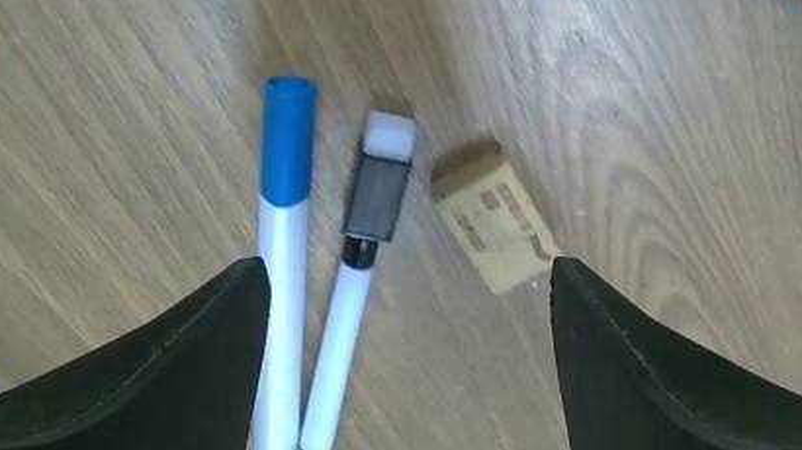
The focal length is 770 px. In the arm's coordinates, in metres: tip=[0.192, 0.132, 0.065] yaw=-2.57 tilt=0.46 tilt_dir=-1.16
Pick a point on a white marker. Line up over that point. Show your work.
White marker: pixel (386, 155)
Going straight down, the gripper lands at: (398, 184)
Error right in the picture ≈ -0.003 m
Error up in the picture ≈ 0.007 m
Picture right, in the arm's axes = (cos(yaw), sin(yaw)) = (cos(-2.57), sin(-2.57)) = (-0.841, -0.541)
Picture up, in the arm's axes = (-sin(yaw), cos(yaw)) = (0.541, -0.841)
Move = error right * picture right + error up * picture up = -0.003 * (-0.841, -0.541) + 0.007 * (0.541, -0.841) = (0.006, -0.004) m
Target = tip + move = (0.192, 0.132) + (0.006, -0.004) = (0.198, 0.128) m
Distance to move = sqrt(0.006^2 + (-0.004)^2) = 0.007 m
Already lined up (within 0.02 m)? 0.007 < 0.02, so yes
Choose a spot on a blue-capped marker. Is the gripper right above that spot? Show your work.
Blue-capped marker: pixel (286, 92)
Going straight down, the gripper lands at: (398, 184)
Error right in the picture ≈ -0.025 m
Error up in the picture ≈ 0.023 m
Picture right, in the arm's axes = (cos(yaw), sin(yaw)) = (cos(-2.57), sin(-2.57)) = (-0.841, -0.541)
Picture up, in the arm's axes = (-sin(yaw), cos(yaw)) = (0.541, -0.841)
Move = error right * picture right + error up * picture up = -0.025 * (-0.841, -0.541) + 0.023 * (0.541, -0.841) = (0.033, -0.006) m
Target = tip + move = (0.192, 0.132) + (0.033, -0.006) = (0.225, 0.126) m
Distance to move = sqrt(0.033^2 + (-0.006)^2) = 0.034 m
Lined up (within 0.02 m)? 0.034 >= 0.02, so no
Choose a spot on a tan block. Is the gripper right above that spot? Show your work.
Tan block: pixel (486, 208)
Going straight down, the gripper lands at: (398, 184)
Error right in the picture ≈ 0.022 m
Error up in the picture ≈ -0.008 m
Picture right, in the arm's axes = (cos(yaw), sin(yaw)) = (cos(-2.57), sin(-2.57)) = (-0.841, -0.541)
Picture up, in the arm's axes = (-sin(yaw), cos(yaw)) = (0.541, -0.841)
Move = error right * picture right + error up * picture up = 0.022 * (-0.841, -0.541) + (-0.008) * (0.541, -0.841) = (-0.023, -0.005) m
Target = tip + move = (0.192, 0.132) + (-0.023, -0.005) = (0.169, 0.127) m
Distance to move = sqrt((-0.023)^2 + (-0.005)^2) = 0.024 m
Lined up (within 0.02 m)? 0.024 >= 0.02, so no
